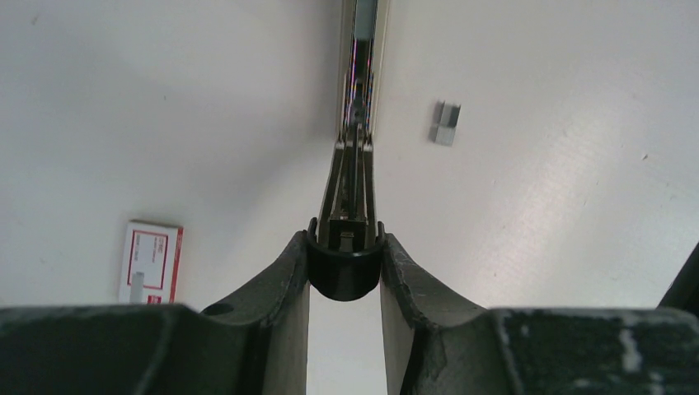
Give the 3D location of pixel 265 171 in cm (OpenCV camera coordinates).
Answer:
(-6.7, -2.2, 27.1)

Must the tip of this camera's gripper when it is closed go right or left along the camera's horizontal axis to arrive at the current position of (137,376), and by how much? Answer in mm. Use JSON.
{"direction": "left", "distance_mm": 17}

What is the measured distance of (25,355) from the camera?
0.103 ft

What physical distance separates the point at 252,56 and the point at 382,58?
0.321 ft

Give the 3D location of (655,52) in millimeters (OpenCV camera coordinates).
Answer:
(225, -110, 261)

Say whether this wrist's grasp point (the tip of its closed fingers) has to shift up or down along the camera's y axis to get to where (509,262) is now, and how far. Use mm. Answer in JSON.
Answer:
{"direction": "down", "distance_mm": 30}

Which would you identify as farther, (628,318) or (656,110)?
(656,110)

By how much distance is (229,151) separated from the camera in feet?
0.888

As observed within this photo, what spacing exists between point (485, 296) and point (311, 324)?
0.137 m

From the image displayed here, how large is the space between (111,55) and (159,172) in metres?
0.096

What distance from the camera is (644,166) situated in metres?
0.266

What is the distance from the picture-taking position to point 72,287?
0.279 meters

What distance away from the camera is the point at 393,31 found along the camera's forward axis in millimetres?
263

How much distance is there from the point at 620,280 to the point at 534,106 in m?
0.150

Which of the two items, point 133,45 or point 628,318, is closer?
point 628,318

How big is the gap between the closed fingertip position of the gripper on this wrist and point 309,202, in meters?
0.127

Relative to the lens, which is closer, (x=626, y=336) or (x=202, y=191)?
(x=626, y=336)

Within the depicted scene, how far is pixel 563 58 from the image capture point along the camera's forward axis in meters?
0.263

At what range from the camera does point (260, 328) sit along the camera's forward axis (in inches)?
2.16

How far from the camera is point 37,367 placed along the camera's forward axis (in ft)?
0.102

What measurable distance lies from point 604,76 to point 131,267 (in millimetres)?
382

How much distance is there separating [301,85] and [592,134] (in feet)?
0.729

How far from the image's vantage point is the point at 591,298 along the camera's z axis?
0.894 ft

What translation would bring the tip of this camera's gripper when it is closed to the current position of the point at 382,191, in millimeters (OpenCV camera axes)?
(25, -24, 121)

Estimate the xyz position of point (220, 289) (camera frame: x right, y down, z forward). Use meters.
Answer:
(-0.103, 0.069, 0.277)
